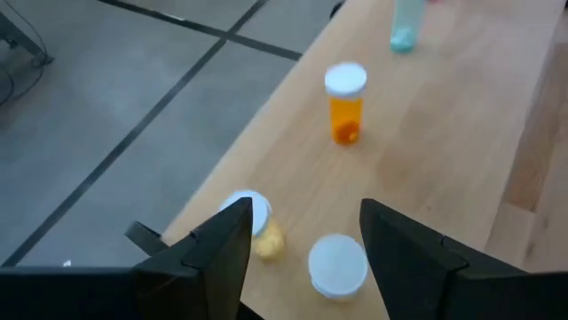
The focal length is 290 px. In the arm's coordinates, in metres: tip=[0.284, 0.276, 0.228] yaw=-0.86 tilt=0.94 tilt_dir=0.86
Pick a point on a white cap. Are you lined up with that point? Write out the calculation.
White cap: pixel (338, 267)
Where the gripper would land, going straight down: (320, 237)
Error right in the picture ~ 0.007 m
Error up in the picture ~ -0.014 m
Picture right, in the arm's axes = (cos(yaw), sin(yaw)) = (cos(-0.86), sin(-0.86)) = (0.652, -0.758)
Picture up, in the arm's axes = (-sin(yaw), cos(yaw)) = (0.758, 0.652)
Move = error right * picture right + error up * picture up = 0.007 * (0.652, -0.758) + (-0.014) * (0.758, 0.652) = (-0.006, -0.014) m
Target = tip + move = (0.284, 0.276) + (-0.006, -0.014) = (0.278, 0.262) m
Length of the move = sqrt((-0.006)**2 + (-0.014)**2) = 0.015 m
Lined up (within 0.02 m)? 0.015 < 0.02, so yes
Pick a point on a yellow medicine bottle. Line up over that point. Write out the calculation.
Yellow medicine bottle: pixel (264, 228)
Where the gripper would land, going straight down: (320, 237)
Error right in the picture ~ -0.028 m
Error up in the picture ~ 0.008 m
Picture right, in the arm's axes = (cos(yaw), sin(yaw)) = (cos(-0.86), sin(-0.86)) = (0.652, -0.758)
Picture up, in the arm's axes = (-sin(yaw), cos(yaw)) = (0.758, 0.652)
Move = error right * picture right + error up * picture up = -0.028 * (0.652, -0.758) + 0.008 * (0.758, 0.652) = (-0.012, 0.026) m
Target = tip + move = (0.284, 0.276) + (-0.012, 0.026) = (0.272, 0.302) m
Length of the move = sqrt((-0.012)**2 + 0.026**2) = 0.029 m
Lined up to begin with (within 0.02 m)? 0.029 >= 0.02, so no
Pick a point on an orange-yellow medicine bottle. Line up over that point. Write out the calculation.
Orange-yellow medicine bottle: pixel (346, 75)
Where the gripper would land, going straight down: (320, 237)
Error right in the picture ~ 0.024 m
Error up in the picture ~ 0.103 m
Picture right, in the arm's axes = (cos(yaw), sin(yaw)) = (cos(-0.86), sin(-0.86)) = (0.652, -0.758)
Picture up, in the arm's axes = (-sin(yaw), cos(yaw)) = (0.758, 0.652)
Move = error right * picture right + error up * picture up = 0.024 * (0.652, -0.758) + 0.103 * (0.758, 0.652) = (0.094, 0.049) m
Target = tip + move = (0.284, 0.276) + (0.094, 0.049) = (0.378, 0.325) m
Length of the move = sqrt(0.094**2 + 0.049**2) = 0.106 m
Lined up to begin with (within 0.02 m)? 0.106 >= 0.02, so no
